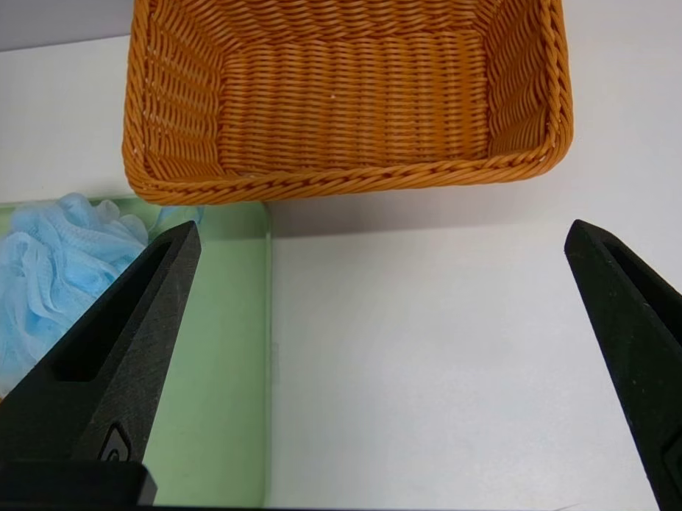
distance between the surface at (348, 240) and the surface at (166, 261) (millimetres): 287
distance camera to the surface at (594, 81) (millimetres): 384
the surface at (669, 280) distance from lens (millimetres): 345
estimated depth of the surface at (348, 240) (millimetres): 387
distance from camera to the surface at (413, 168) (millimetres): 295
which farther the surface at (166, 261) vs the surface at (611, 420): surface at (611, 420)
3D dist the surface at (669, 280) to the surface at (513, 381) (millimetres): 136
the surface at (413, 168) → the surface at (594, 81) length (millimetres): 203
